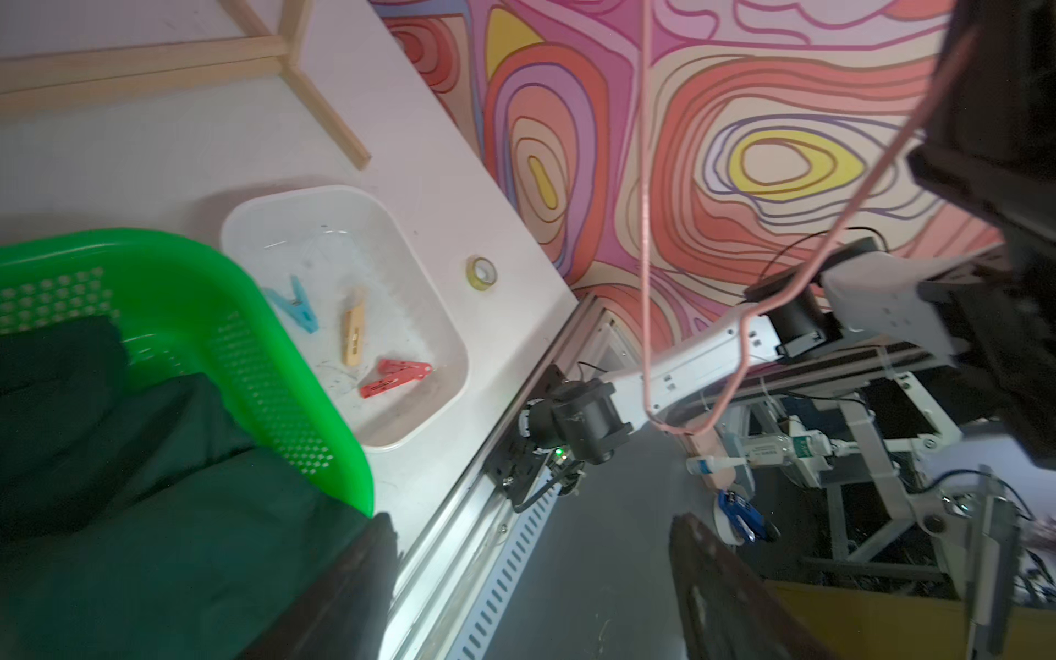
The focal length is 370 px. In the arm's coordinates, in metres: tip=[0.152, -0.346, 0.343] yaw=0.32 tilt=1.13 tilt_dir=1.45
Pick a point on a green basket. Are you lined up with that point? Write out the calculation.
Green basket: pixel (192, 314)
Going straight down, the gripper lands at: (297, 535)
Offset right in the image: about -0.102 m
Offset up in the image: about 0.146 m
Image right, in the arm's axes = (cos(yaw), sin(yaw)) = (cos(0.32), sin(0.32)) = (0.949, 0.315)
Image up, in the arm's axes = (-sin(yaw), cos(yaw)) = (-0.315, 0.949)
Move = offset right * image right + offset up * image up = -0.102 * (0.949, 0.315) + 0.146 * (-0.315, 0.949) = (-0.143, 0.106) m
Target = tip + move = (0.152, -0.346) + (-0.143, 0.106) = (0.009, -0.240) m
Distance to move = sqrt((-0.143)^2 + 0.106^2) = 0.178 m
Lined up (within 0.02 m)? 0.178 >= 0.02, so no
